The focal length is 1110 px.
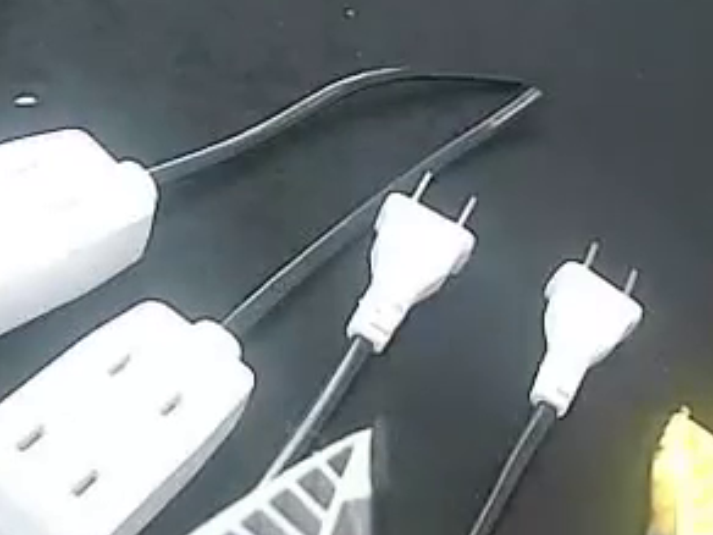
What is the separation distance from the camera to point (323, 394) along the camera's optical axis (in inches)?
9.31

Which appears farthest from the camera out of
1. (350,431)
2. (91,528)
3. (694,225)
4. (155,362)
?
(694,225)

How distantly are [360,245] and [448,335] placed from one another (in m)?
0.03

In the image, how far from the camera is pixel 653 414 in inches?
10.44

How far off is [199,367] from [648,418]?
113 millimetres

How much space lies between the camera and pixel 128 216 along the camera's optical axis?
0.23m

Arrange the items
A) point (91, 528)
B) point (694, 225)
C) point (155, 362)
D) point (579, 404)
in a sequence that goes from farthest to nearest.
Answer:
point (694, 225), point (579, 404), point (155, 362), point (91, 528)

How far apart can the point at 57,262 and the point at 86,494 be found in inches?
1.96

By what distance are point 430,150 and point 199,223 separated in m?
0.07

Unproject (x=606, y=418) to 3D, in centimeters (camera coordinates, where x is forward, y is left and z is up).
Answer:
(26.0, -5.9, -3.6)

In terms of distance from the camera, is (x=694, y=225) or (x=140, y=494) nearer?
(x=140, y=494)

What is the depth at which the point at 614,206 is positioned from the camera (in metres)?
0.30

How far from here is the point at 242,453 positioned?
227 mm

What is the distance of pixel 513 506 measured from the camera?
23.9 centimetres

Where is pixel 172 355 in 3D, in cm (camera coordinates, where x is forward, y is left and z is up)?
(21.3, 3.4, -1.6)

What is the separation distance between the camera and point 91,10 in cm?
28.3

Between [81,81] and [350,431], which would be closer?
[350,431]

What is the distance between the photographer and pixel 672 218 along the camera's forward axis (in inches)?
12.16

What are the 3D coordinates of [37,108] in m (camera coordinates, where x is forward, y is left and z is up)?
(0.260, 0.071, 0.036)

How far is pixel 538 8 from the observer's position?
345 millimetres

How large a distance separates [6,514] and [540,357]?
12.4cm

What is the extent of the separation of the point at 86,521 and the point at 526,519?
9.5 centimetres
